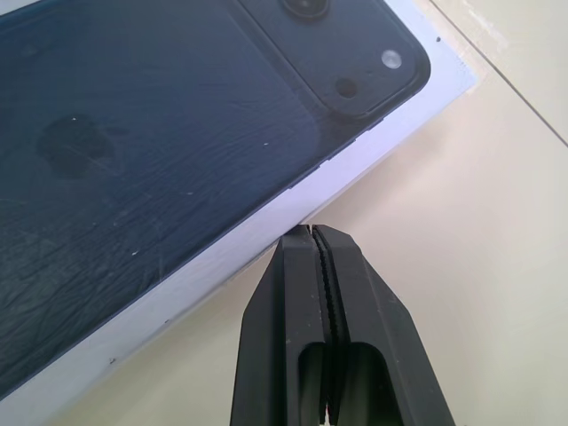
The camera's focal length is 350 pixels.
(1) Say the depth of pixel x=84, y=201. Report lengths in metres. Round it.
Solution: 0.09 metres
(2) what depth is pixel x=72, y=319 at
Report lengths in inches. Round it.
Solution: 3 inches
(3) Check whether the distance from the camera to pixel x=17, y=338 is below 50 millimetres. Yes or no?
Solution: no
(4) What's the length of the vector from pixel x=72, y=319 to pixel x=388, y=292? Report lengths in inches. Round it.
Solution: 3 inches
